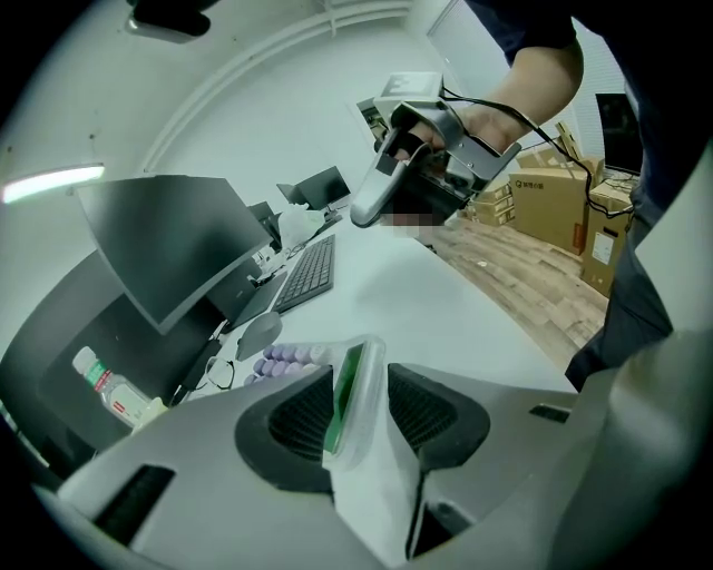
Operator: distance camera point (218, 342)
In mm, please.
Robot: 320 mm
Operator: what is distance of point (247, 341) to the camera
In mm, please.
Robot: 228 mm
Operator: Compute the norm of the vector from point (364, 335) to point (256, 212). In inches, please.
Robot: 54.6 in
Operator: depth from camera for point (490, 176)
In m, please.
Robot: 0.109 m
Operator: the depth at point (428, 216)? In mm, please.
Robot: 178 mm
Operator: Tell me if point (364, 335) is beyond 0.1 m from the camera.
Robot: yes
